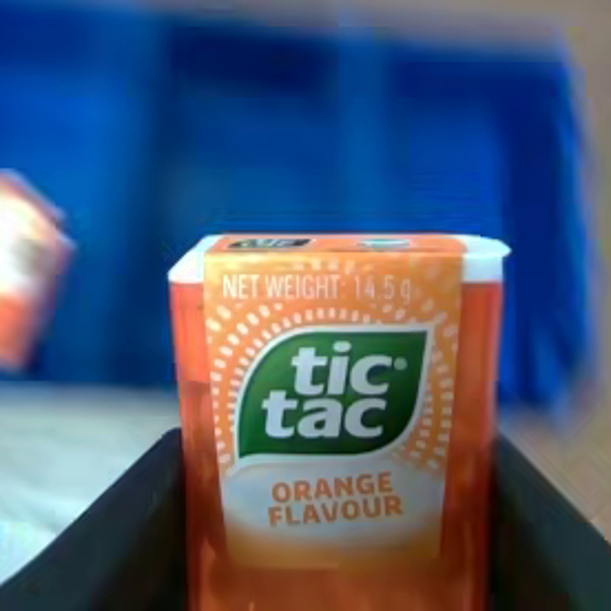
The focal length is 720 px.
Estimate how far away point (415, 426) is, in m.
0.075
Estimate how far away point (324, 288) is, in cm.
7.3
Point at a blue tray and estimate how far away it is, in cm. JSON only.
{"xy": [193, 125], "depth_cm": 34.2}
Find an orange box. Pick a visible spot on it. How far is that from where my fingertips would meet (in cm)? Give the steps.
Where the fingertips would meet: pixel (324, 480), depth ≈ 9.6 cm
Orange box: pixel (335, 326), depth ≈ 7.3 cm
Ahead = object depth − fingertip depth = 7.3 − 9.6 = -2.3 cm
Right of the fingertips ≈ 0.1 cm
Down from the fingertips ≈ -2.4 cm
Straight-line distance = √(ahead² + right² + down²) = √((-2.3)² + 0.1² + (-2.4)²) = 3.3 cm
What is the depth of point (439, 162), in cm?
35.7
